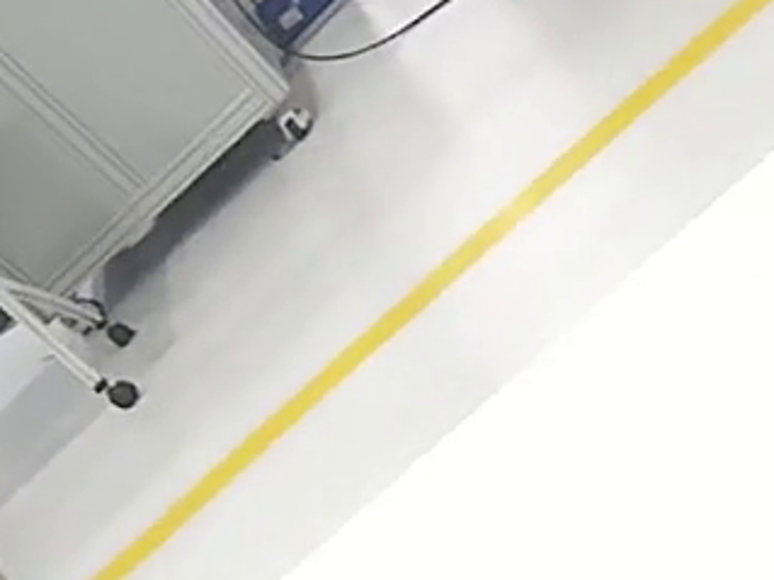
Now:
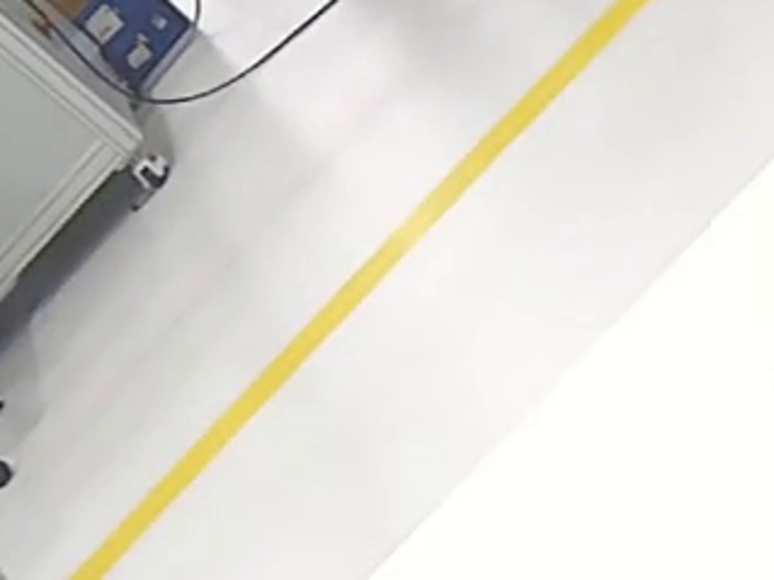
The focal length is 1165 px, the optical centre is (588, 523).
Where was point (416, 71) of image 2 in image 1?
[558, 41]
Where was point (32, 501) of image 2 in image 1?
[154, 423]
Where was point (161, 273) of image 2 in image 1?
[296, 217]
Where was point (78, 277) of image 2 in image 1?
[216, 219]
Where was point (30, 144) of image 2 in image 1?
[185, 87]
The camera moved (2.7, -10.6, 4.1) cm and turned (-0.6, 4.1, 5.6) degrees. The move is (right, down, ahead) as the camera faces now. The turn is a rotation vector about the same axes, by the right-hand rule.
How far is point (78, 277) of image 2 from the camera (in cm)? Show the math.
In image 1: (216, 219)
Lens distortion: small
Corrected for the turn = (216, 219) rotated by (0.6, -4.1, -5.6) degrees = (91, 241)
Parallax in y = 241 - 277 = -36 px
Pixels from centre = 241 - 523 = -282 px
Depth = (focal length * move down - pixels from centre * move ahead) / parallax = (1165 * (-10.6) - (-282) * 4.1) / (-36) = (-12349 - (-1156.2)) / (-36) = -11192.8 / (-36) = 310.9 cm
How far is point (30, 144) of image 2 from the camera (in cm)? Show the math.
In image 1: (185, 87)
Lens distortion: too large to triangulate
Estimated depth ~ 304.0 cm
